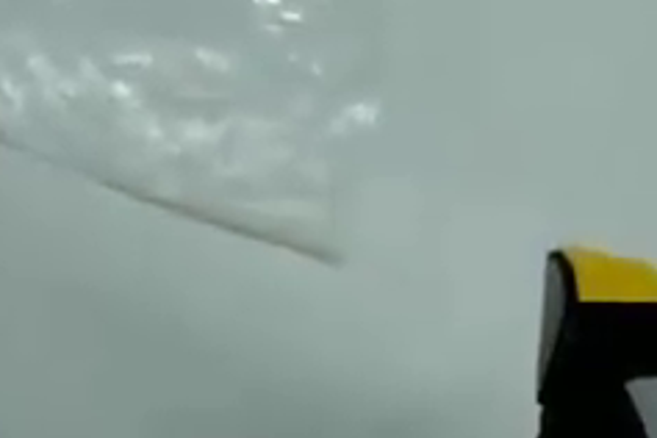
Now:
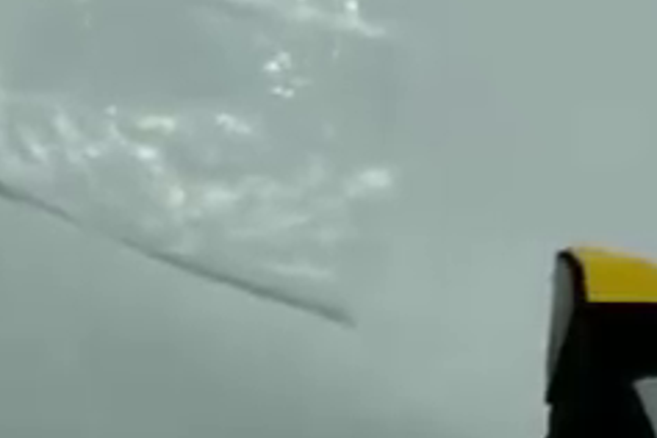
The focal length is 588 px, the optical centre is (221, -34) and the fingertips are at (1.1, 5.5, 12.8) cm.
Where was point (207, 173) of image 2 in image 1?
[185, 109]
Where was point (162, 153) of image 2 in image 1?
[139, 90]
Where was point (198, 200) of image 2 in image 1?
[176, 137]
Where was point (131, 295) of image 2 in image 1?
[110, 236]
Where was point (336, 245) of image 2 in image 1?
[321, 182]
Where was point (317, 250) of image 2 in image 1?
[301, 188]
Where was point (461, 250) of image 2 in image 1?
[449, 189]
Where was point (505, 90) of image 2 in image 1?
[492, 26]
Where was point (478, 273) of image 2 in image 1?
[466, 212]
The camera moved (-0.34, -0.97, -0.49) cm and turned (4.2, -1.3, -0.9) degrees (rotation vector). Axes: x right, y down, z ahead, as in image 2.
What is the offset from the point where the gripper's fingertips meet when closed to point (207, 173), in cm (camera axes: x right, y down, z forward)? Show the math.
In image 1: (185, 109)
Lens distortion: too large to triangulate
Estimated depth ~ 20.5 cm
Right of the camera ~ -0.5 cm
Down from the camera ~ 7.6 cm
Offset = (right, down, depth) - fingertips = (-0.5, 7.6, 20.5) - (1.1, 5.5, 12.8) = (-1.6, 2.1, 7.7) cm
Is that point where the fingertips would close? no
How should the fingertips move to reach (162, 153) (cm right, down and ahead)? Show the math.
In image 1: (139, 90)
Lens distortion: too large to triangulate
Estimated depth ~ 21.2 cm
Right of the camera ~ -2.2 cm
Down from the camera ~ 7.1 cm
Offset = (right, down, depth) - fingertips = (-2.2, 7.1, 21.2) - (1.1, 5.5, 12.8) = (-3.3, 1.6, 8.4) cm
Is that point where the fingertips would close? no
